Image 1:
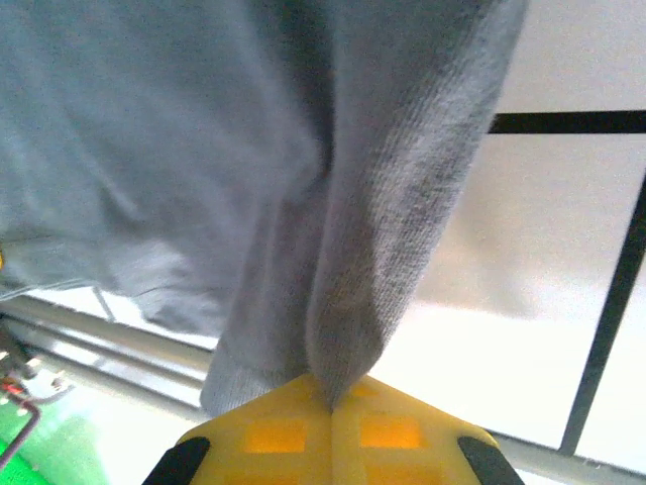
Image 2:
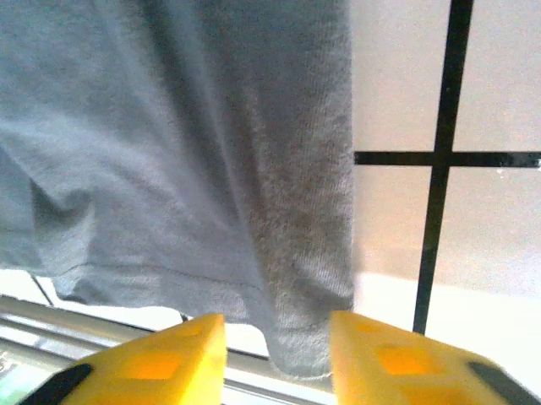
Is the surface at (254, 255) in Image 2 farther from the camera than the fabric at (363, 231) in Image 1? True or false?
true
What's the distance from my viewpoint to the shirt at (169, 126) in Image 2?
8.9 cm
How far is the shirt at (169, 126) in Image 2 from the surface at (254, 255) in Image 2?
4.3 cm
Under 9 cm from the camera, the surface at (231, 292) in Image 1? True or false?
false
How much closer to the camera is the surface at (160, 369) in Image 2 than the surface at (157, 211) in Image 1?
5.3 cm
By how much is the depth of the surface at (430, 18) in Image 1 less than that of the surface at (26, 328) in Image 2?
15.4 cm
